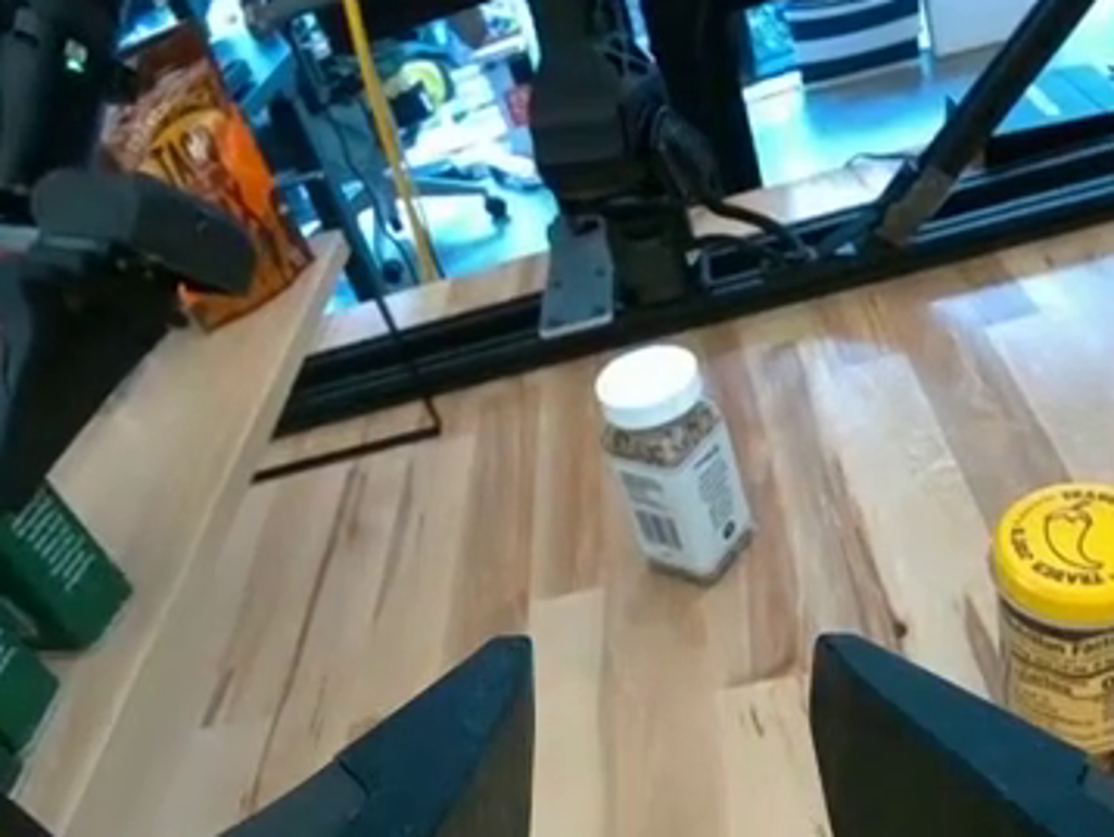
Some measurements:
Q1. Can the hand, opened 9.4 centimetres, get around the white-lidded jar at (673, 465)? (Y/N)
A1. Y

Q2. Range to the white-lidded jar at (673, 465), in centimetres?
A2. 43.4

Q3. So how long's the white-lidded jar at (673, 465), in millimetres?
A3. 112

